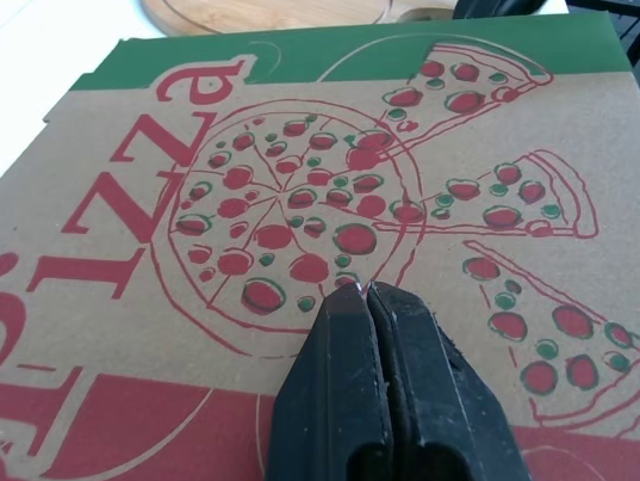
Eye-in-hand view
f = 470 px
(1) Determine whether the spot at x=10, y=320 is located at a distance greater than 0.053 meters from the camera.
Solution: Yes
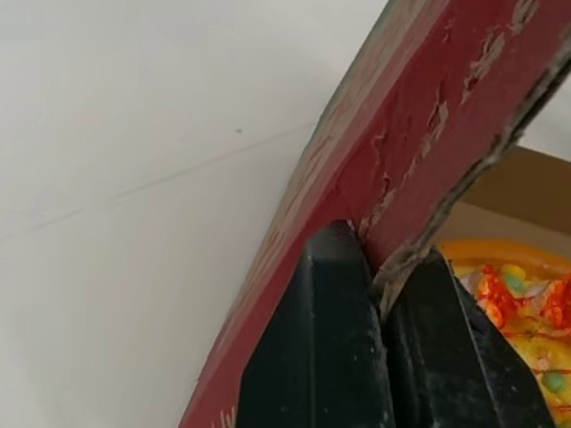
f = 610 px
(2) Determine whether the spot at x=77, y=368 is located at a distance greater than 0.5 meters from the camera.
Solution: No
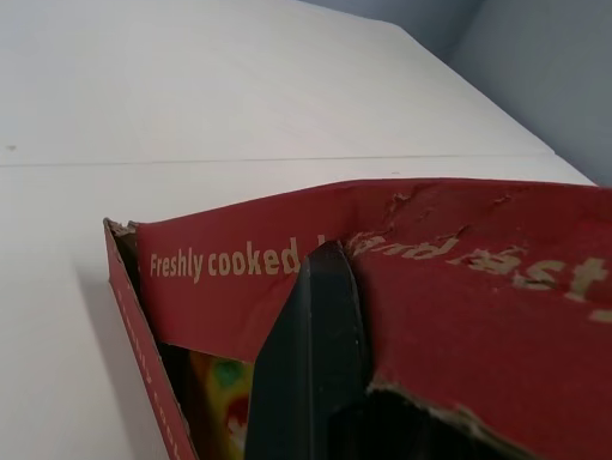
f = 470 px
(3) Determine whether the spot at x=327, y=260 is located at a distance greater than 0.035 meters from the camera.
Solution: Yes
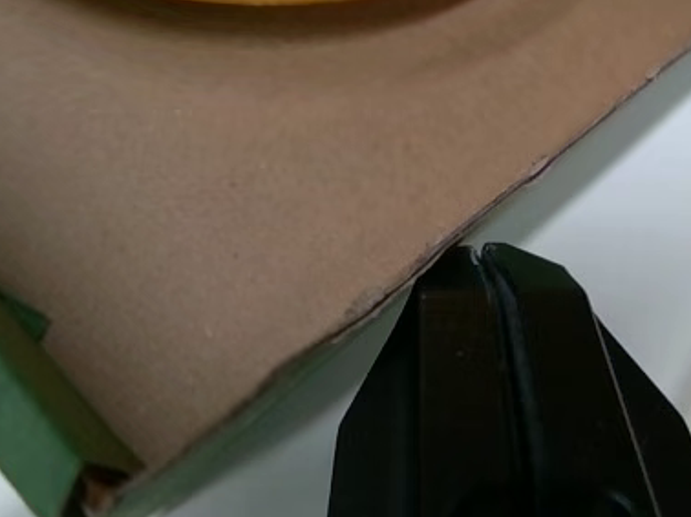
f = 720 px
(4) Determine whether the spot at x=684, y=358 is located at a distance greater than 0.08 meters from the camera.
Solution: Yes
